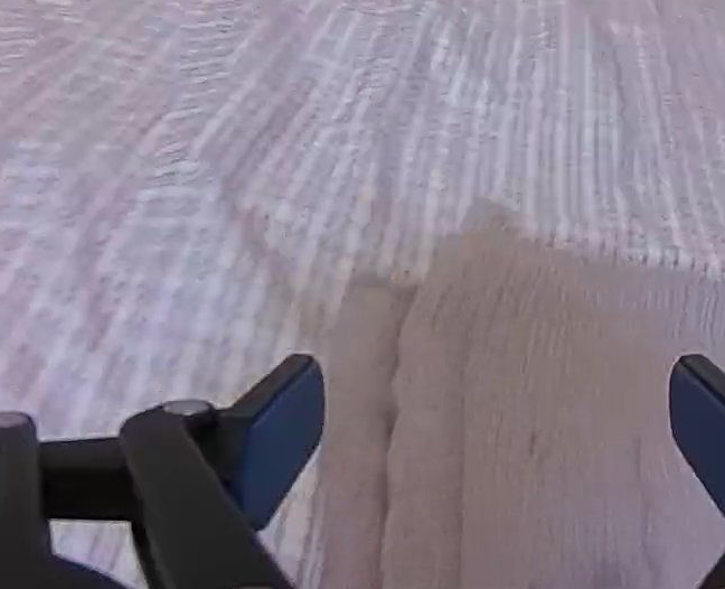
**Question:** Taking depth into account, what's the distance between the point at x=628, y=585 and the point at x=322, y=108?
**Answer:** 0.229 m.

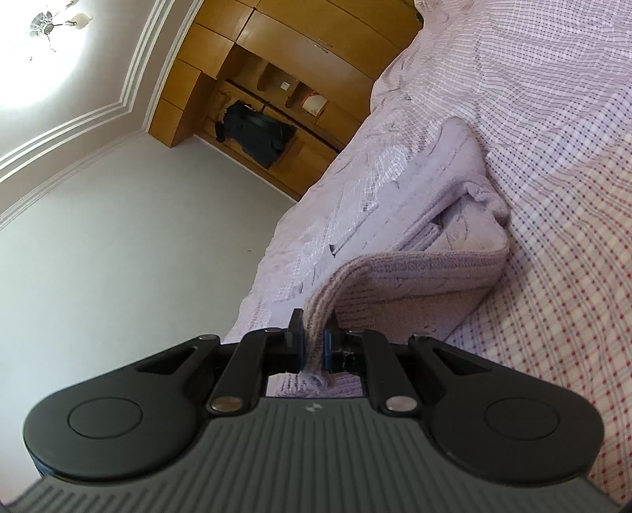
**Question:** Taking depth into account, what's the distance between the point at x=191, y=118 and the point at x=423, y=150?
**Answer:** 3.896 m.

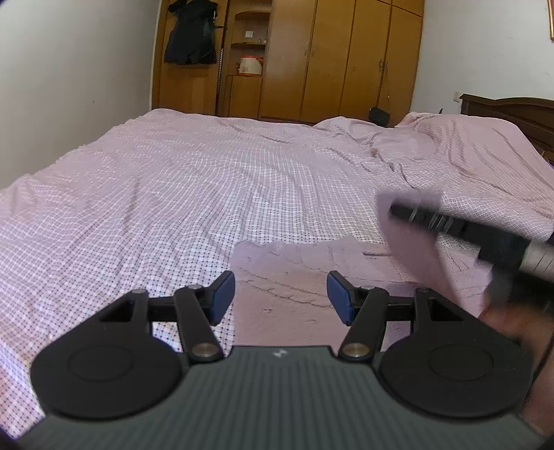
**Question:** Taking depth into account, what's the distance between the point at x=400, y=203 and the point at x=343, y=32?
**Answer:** 2.869 m.

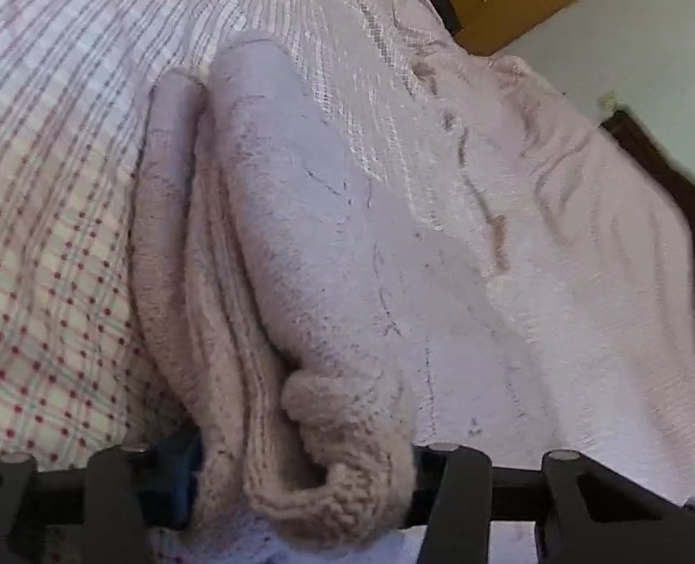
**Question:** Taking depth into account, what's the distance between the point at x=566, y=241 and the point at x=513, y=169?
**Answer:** 0.197 m.

